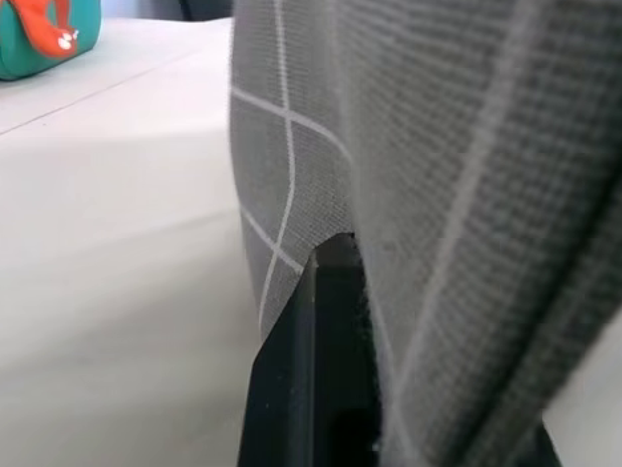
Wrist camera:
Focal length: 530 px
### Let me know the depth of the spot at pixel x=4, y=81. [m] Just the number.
0.419

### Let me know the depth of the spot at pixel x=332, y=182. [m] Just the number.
0.093

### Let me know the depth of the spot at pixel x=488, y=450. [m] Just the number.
0.060

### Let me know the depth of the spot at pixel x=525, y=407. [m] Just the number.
0.057

